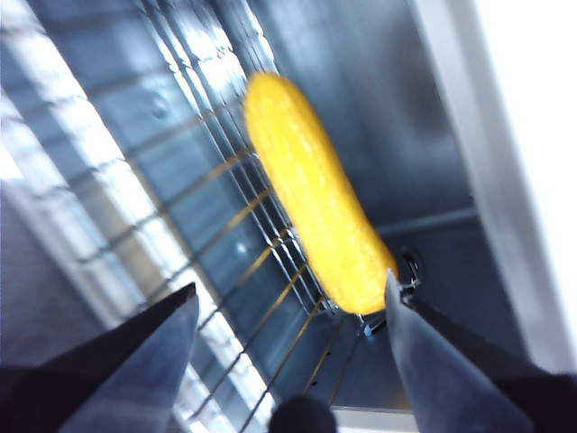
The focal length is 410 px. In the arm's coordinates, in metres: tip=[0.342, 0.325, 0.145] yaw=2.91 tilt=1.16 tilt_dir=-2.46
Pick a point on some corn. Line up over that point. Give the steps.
Corn: at (315, 207)
Going straight down, the gripper lands at: (73, 329)
Offset right in the picture ≈ 0.044 m
Offset up in the picture ≈ 0.056 m
Picture right, in the arm's axes = (cos(yaw), sin(yaw)) = (cos(2.91), sin(2.91)) = (-0.973, 0.230)
Picture up, in the arm's axes = (-sin(yaw), cos(yaw)) = (-0.230, -0.973)
Move = offset right × picture right + offset up × picture up = 0.044 × (-0.973, 0.230) + 0.056 × (-0.230, -0.973) = (-0.056, -0.044) m
New position = tip + move = (0.342, 0.325) + (-0.056, -0.044) = (0.286, 0.281) m
Distance to move = √((-0.056)² + (-0.044)²) = 0.071 m
Already lined up (within 0.02 m)? 0.071 ≥ 0.02, so no
